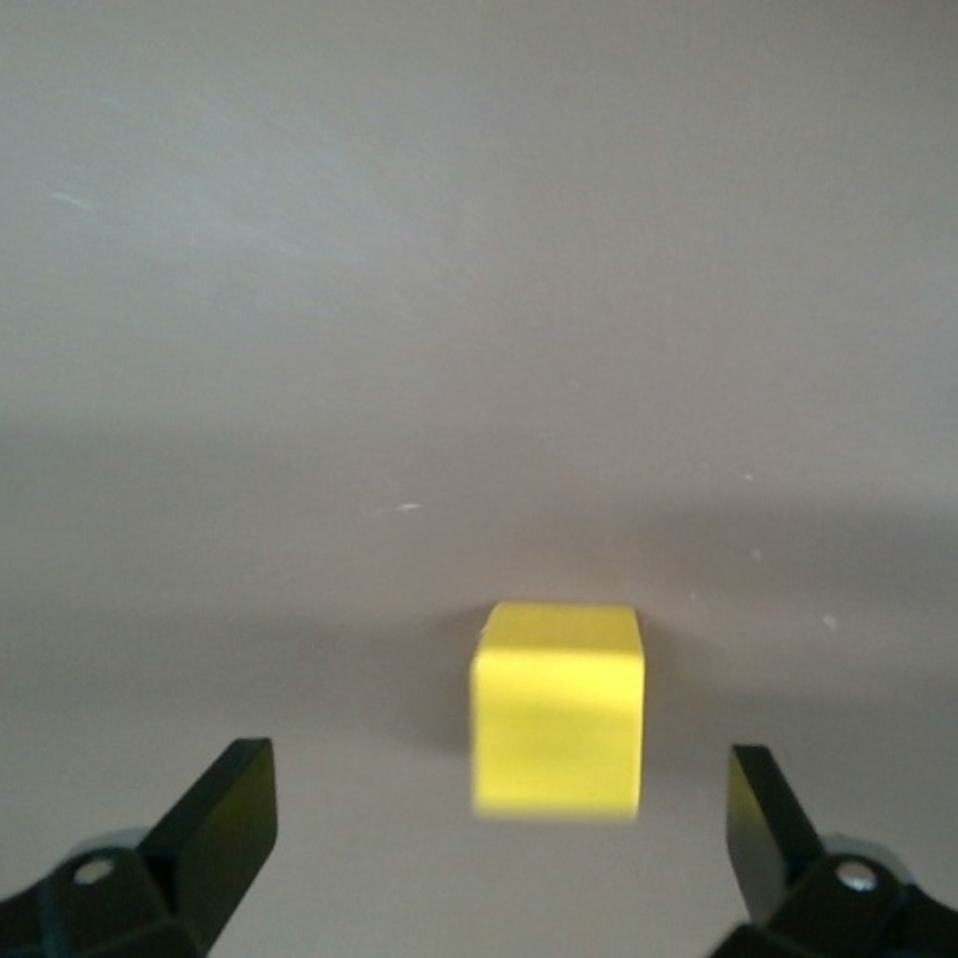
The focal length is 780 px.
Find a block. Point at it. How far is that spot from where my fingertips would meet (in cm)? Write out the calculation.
Where the fingertips would meet: pixel (509, 763), depth ≈ 16.4 cm
Block: pixel (557, 709), depth ≈ 22.3 cm
Ahead = object depth − fingertip depth = 22.3 − 16.4 = 5.9 cm
Right of the fingertips ≈ 1.0 cm
Down from the fingertips ≈ 0.6 cm
Total distance = √(ahead² + right² + down²) = √(5.9² + 1.0² + 0.6²) = 6.0 cm
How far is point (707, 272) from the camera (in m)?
0.248
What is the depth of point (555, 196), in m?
0.246
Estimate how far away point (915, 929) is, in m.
0.100
